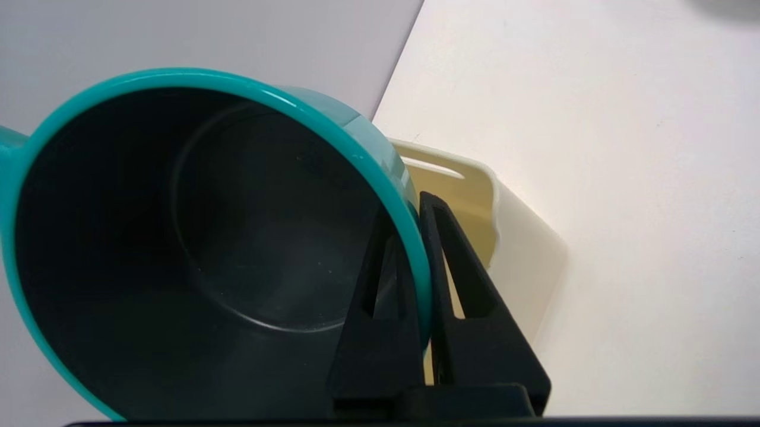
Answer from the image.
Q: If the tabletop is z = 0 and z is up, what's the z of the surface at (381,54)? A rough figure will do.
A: Measured up from the tabletop, the surface at (381,54) is at 2 cm.
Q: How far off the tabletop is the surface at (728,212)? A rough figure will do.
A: Measured up from the tabletop, the surface at (728,212) is at 0 cm.
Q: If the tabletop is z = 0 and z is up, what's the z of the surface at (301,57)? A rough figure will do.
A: Relative to the tabletop, the height of the surface at (301,57) is 8 cm.
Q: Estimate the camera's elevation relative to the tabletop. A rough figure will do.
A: The camera is 24 cm above the tabletop.
